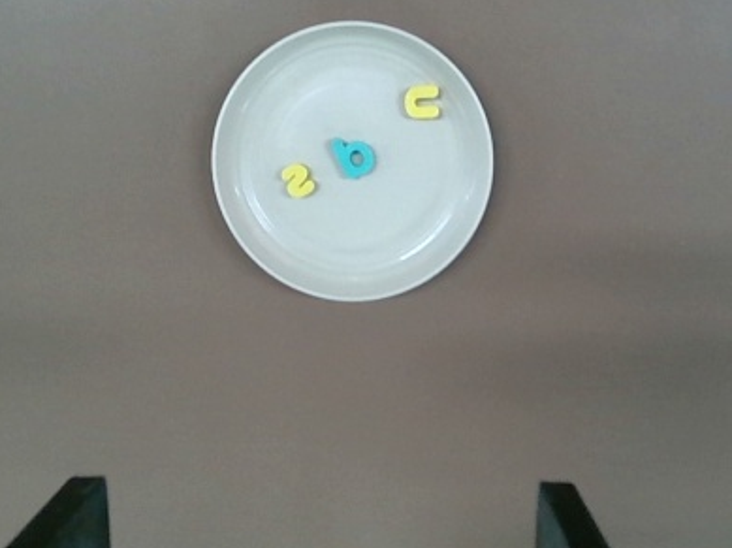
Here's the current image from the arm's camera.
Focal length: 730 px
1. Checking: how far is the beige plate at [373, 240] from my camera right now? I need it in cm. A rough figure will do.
Roughly 54 centimeters from the viewpoint.
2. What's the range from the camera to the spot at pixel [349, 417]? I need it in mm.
Around 590 millimeters.
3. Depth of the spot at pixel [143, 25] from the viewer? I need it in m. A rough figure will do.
Maybe 0.51 meters.
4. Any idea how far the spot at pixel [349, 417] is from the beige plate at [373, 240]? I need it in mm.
Around 148 millimeters.
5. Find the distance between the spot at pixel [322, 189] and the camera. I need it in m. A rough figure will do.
Close to 0.53 meters.
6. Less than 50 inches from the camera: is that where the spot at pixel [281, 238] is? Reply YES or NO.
YES.
